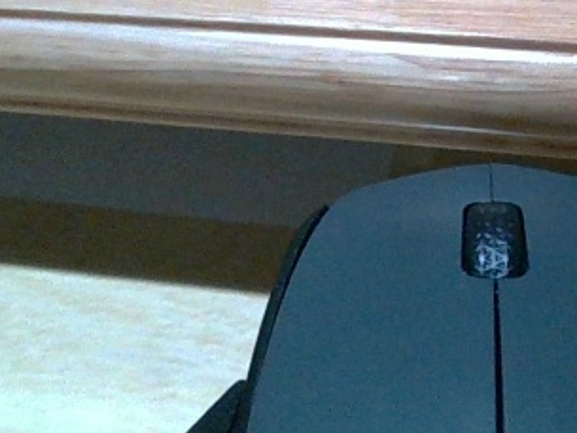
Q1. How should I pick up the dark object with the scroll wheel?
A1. Grip it gently by its sides.

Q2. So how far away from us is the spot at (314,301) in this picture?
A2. 9.1cm

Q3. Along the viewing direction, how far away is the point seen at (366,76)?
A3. 11.9cm

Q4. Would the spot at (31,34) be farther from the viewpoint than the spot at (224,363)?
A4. No

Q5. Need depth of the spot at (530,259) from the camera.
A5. 8.8cm

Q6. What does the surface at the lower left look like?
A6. It is a pale, lightly mottled surface with a shadow across its far part.

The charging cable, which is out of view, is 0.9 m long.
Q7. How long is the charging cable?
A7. The charging cable is 0.9 m long.

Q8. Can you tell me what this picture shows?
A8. A close-up of a dark computer mouse with a textured scroll wheel, with a pale surface to its left and a strip of wood with a grooved edge across the top.

